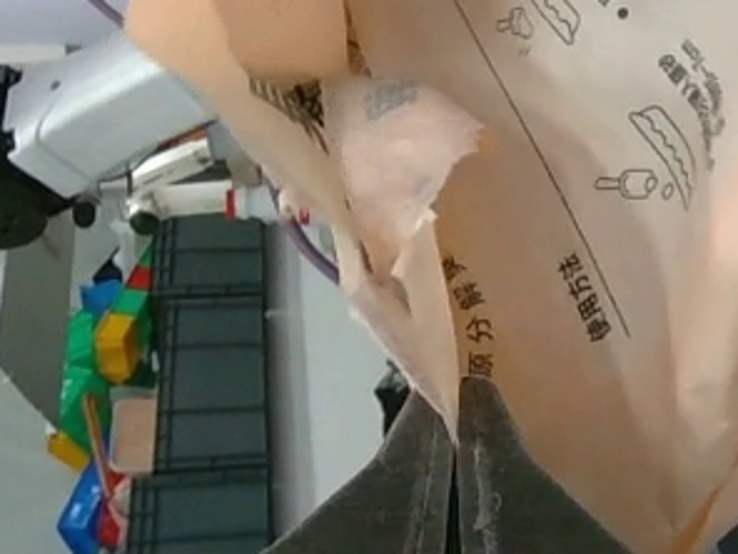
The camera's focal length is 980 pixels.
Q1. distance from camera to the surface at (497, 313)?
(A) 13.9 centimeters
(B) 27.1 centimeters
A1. A

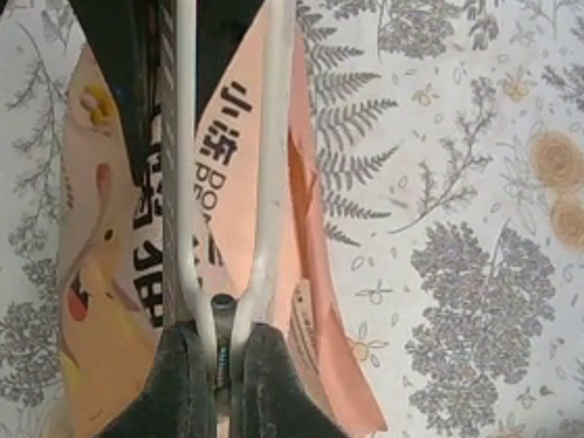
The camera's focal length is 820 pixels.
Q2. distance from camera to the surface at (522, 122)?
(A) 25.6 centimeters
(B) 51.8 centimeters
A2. B

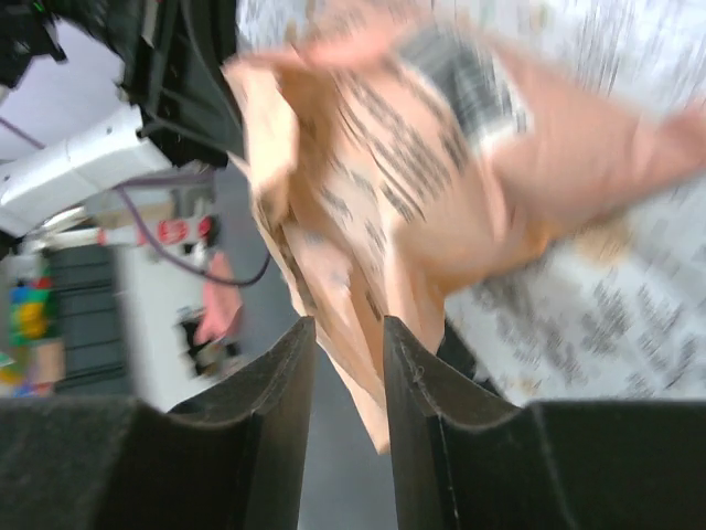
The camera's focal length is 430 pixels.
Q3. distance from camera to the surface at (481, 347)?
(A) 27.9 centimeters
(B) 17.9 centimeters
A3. A

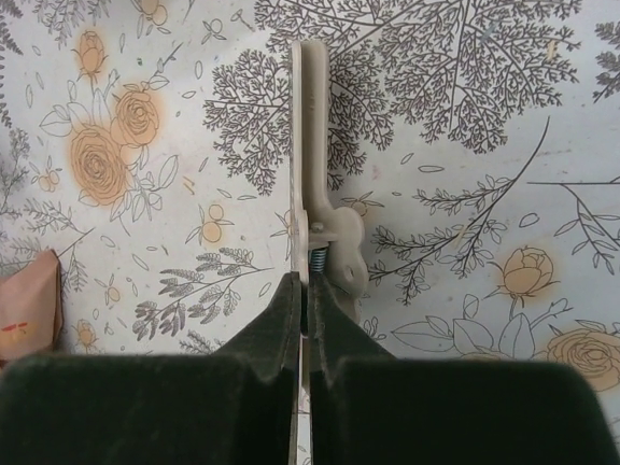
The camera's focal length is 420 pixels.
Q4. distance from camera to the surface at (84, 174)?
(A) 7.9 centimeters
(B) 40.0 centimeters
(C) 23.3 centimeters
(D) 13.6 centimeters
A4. C

